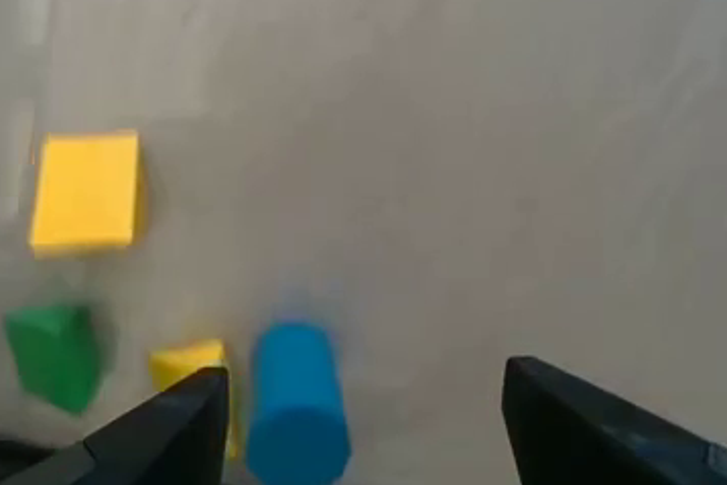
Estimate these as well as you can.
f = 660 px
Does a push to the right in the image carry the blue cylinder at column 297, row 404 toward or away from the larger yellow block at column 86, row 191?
away from
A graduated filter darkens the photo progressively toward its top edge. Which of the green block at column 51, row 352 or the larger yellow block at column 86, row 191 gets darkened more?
the larger yellow block
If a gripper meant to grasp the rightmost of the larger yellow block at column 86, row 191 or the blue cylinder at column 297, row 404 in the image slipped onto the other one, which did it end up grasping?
the larger yellow block
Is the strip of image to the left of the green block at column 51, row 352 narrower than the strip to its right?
yes
